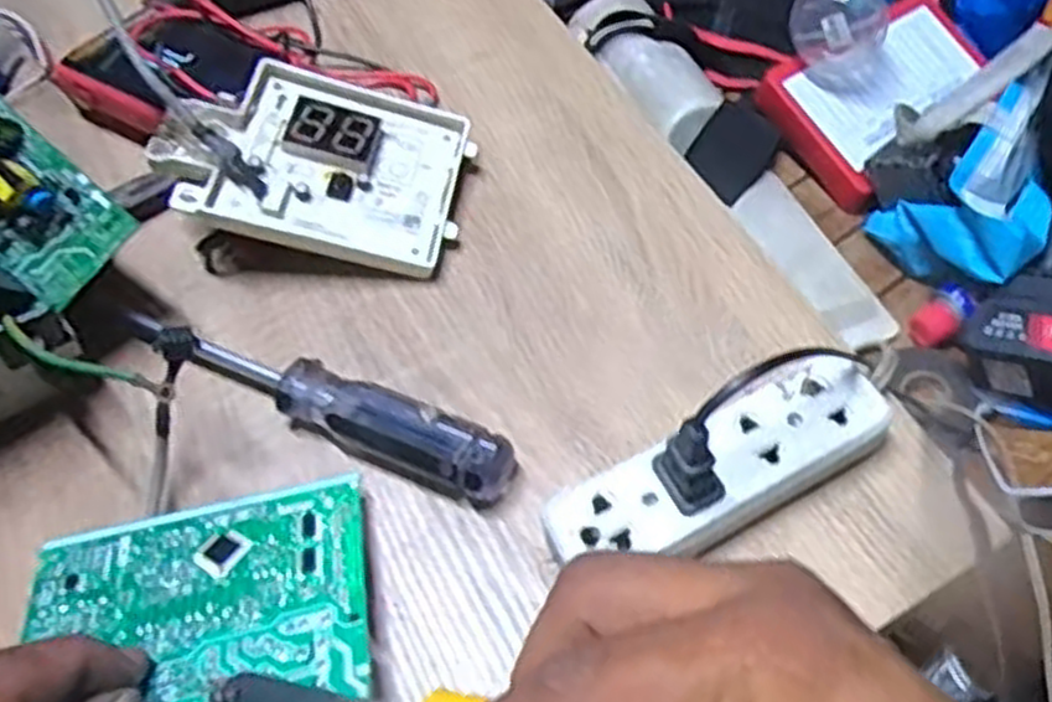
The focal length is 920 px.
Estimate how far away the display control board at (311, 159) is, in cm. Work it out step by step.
Endpoints: (150, 139), (458, 230)
Actual span ~ 15.6 cm
Span in the image = sqrt((458 - 150)**2 + (230 - 139)**2) = 321 px
Depth = focal length * actual span / span in the image = 920 * 15.6 / 321 = 44.7 cm
